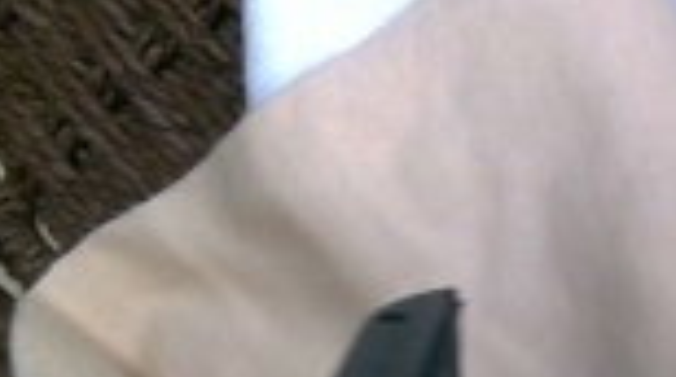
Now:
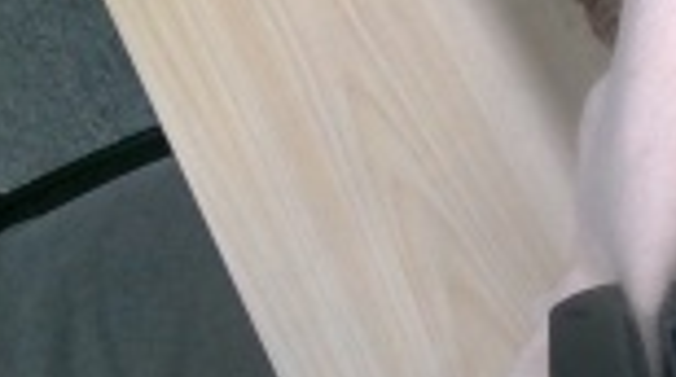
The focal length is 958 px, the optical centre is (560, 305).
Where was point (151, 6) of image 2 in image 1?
out of view
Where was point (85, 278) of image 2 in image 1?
out of view
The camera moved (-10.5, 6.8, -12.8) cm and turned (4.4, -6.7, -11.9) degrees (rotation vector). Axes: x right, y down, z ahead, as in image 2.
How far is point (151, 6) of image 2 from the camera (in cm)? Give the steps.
Match in image 1: out of view, so can't triangulate
Depth ≈ 36.4 cm
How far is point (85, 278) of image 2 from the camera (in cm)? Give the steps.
Match in image 1: out of view, so can't triangulate
Depth ≈ 43.9 cm
